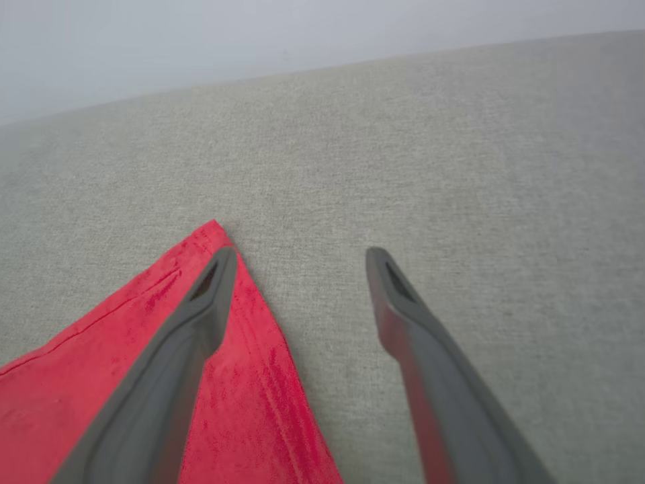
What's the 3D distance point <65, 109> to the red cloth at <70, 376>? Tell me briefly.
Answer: 0.595 metres
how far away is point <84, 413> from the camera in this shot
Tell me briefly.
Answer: Around 0.158 metres.
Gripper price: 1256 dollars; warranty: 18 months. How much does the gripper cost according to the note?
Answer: The gripper costs 1256 dollars.
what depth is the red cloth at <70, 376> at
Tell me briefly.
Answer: Approximately 0.171 metres.
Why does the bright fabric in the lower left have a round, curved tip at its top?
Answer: It doesn't; its top is a pointed corner.
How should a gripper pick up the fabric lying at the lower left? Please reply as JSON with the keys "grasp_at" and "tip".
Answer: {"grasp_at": "the upper corner", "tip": "pinch it gently and lift slowly so it doesn't bunch up"}
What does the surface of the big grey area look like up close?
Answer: Finely speckled, like woven fabric
